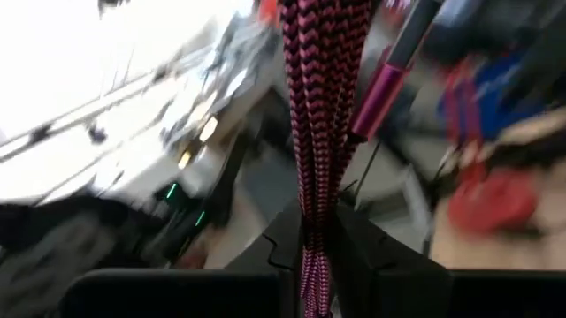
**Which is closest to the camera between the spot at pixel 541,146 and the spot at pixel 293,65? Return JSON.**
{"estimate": "spot at pixel 293,65"}

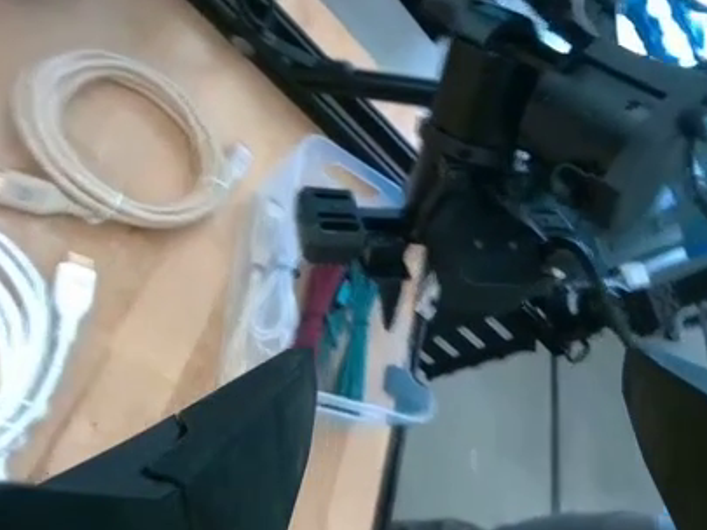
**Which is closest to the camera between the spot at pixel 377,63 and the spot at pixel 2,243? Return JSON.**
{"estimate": "spot at pixel 2,243"}

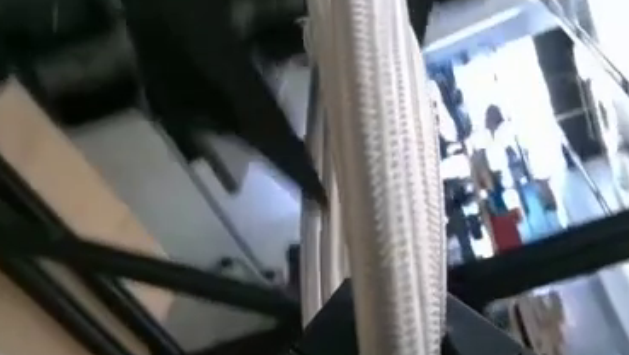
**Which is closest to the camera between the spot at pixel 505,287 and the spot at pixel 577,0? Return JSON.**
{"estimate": "spot at pixel 505,287"}

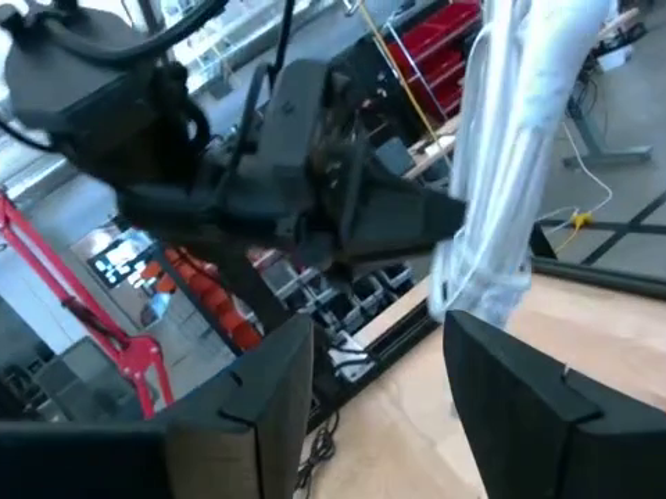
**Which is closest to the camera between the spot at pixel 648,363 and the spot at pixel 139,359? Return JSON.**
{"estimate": "spot at pixel 648,363"}

